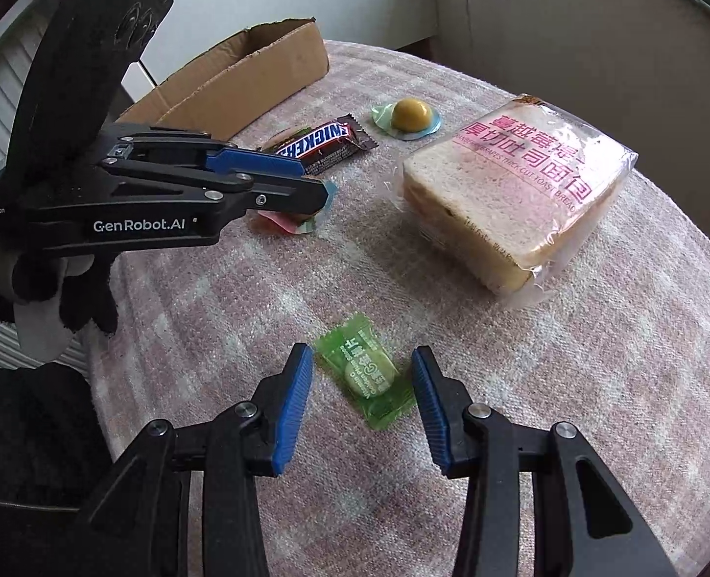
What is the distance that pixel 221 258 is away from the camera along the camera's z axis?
0.566 ft

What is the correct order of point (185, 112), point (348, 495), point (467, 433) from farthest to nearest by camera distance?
point (185, 112) → point (348, 495) → point (467, 433)

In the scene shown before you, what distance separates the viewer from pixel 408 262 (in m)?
0.147

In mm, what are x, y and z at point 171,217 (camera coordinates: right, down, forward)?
(-60, -23, 84)

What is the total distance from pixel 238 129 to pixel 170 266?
0.464ft

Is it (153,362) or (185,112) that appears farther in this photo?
(185,112)

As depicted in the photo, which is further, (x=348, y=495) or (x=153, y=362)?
(x=153, y=362)

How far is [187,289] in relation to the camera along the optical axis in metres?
0.169

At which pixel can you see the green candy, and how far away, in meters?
(366,372), 0.126 meters

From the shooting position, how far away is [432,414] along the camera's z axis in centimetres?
8.2

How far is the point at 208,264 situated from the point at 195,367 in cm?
6.5

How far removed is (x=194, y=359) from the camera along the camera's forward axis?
5.82 inches

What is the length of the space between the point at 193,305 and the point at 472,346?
0.504 ft

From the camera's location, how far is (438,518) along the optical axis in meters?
0.093

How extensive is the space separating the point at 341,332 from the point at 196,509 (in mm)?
125

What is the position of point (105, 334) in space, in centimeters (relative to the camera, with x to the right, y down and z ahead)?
(-19.3, 3.8, 17.2)

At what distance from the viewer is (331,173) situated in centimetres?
18.5

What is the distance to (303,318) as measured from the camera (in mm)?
146
